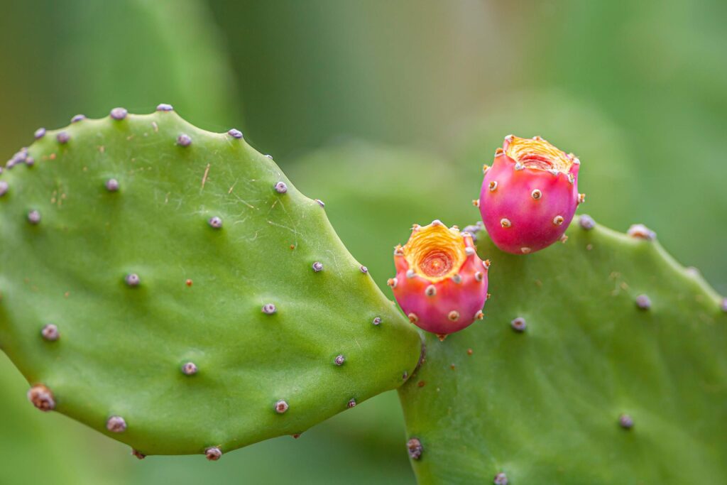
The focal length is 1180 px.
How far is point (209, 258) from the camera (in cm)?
38.5
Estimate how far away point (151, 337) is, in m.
0.38
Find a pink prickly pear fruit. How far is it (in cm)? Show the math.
Location: (529, 194)
Edges: (513, 252), (544, 140)
Size in the image = sqrt((544 - 513)^2 + (252 - 140)^2) = 116 px
Actual size ≈ 3.9 cm
Depth = focal length * actual size / size in the image = 1180 * 3.9 / 116 = 39.7 cm
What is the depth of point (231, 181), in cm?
38.9
